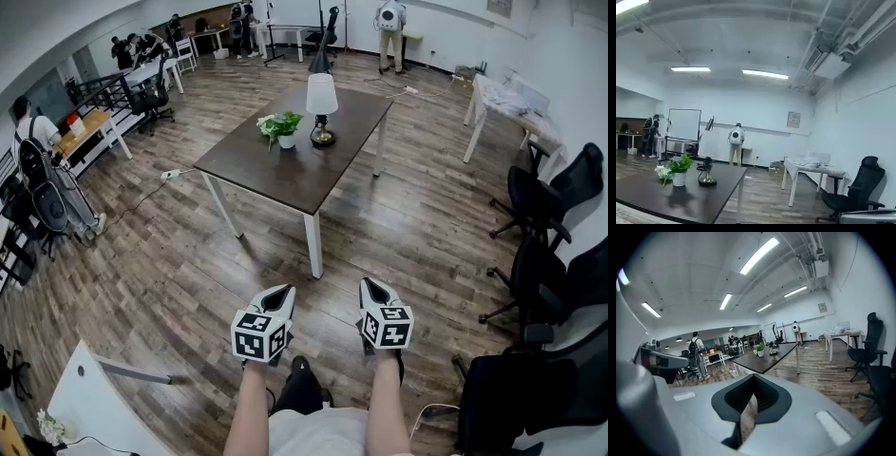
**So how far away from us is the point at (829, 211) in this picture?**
1.84 m

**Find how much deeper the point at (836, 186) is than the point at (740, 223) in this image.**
0.30 m

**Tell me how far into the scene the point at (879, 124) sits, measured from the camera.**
1.67 m

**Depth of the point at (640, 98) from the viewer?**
4.60 m

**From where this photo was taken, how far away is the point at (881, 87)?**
1.78 m

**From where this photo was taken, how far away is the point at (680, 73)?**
5.09 m

